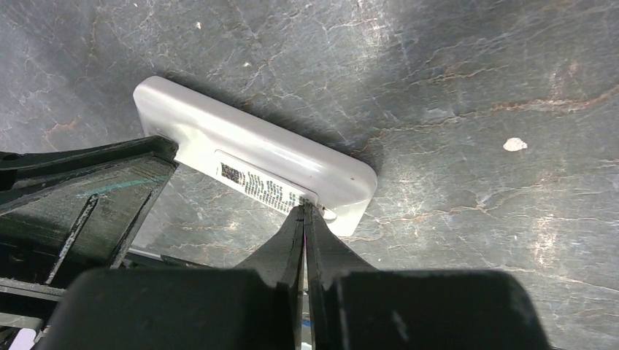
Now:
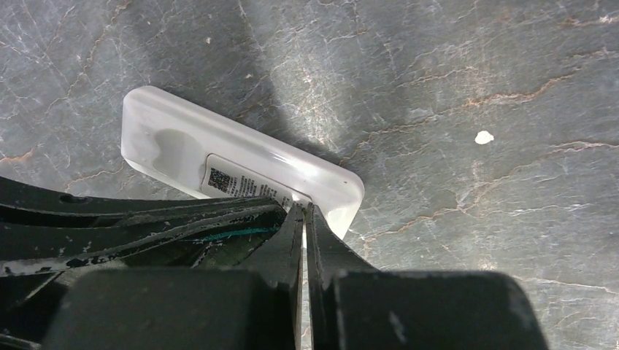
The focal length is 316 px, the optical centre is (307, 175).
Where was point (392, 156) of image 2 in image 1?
[406, 153]
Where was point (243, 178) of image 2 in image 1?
[249, 173]
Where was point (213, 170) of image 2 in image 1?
[222, 164]
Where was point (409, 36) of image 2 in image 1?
[426, 26]
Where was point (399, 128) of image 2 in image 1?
[414, 127]
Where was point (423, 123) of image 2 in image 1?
[441, 124]
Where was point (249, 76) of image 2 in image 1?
[247, 64]
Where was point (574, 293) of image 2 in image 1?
[600, 294]
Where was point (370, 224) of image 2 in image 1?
[384, 210]
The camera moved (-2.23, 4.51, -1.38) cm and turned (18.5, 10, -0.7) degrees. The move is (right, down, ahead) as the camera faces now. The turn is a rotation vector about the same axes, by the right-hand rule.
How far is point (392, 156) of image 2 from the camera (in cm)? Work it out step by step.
Match in image 1: (406, 153)
Lens distortion: small
With the camera's turn undone = (406, 153) rotated by (-18.5, -10, 0.7) degrees = (349, 257)
Shift in y = 257 − 156 = 101 px
Pixels from centre = 257 − 175 = 82 px
Depth = (focal length × move down − pixels from centre × move ahead) ÷ shift = (316 × 4.51 − 82 × (-1.38)) ÷ 101 = (1425.16 − (-113.16)) ÷ 101 = 1538.32 ÷ 101 = 15.2 cm
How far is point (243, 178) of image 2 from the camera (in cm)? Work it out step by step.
Match in image 1: (249, 173)
Lens distortion: small
With the camera's turn undone = (249, 173) rotated by (-18.5, -10, 0.7) degrees = (184, 280)
Shift in y = 280 − 178 = 102 px
Pixels from centre = 280 − 175 = 105 px
Depth = (focal length × move down − pixels from centre × move ahead) ÷ shift = (316 × 4.51 − 105 × (-1.38)) ÷ 102 = (1425.16 − (-144.9)) ÷ 102 = 1570.06 ÷ 102 = 15.4 cm
